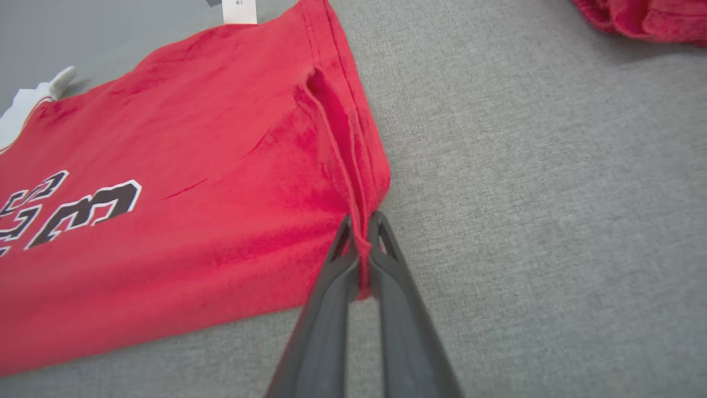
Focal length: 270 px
Am I right that the surface at [601, 142] is closer to the camera than the surface at [110, 236], or not?
[A] No
[B] Yes
B
The garment at [166, 232] is how far from the surface at [110, 236]?
[A] 19 millimeters
[B] 39 millimeters
B
Check whether the distance from the camera to the garment at [166, 232] is below 66 millimeters.
[A] Yes
[B] No
B
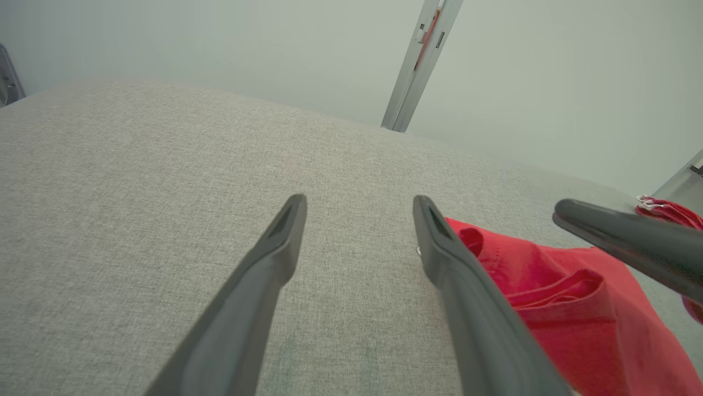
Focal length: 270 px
Am I right that the surface at [603, 198] is closer to the camera than the surface at [544, 31], or not?
[A] Yes
[B] No
A
The surface at [428, 169] is how far from the surface at [378, 26]?
[A] 283 millimeters
[B] 640 millimeters
[C] 426 millimeters
[D] 963 millimeters
C
Check whether the distance from the camera to the surface at [448, 47] is below 1500 millimeters.
[A] No
[B] Yes
B
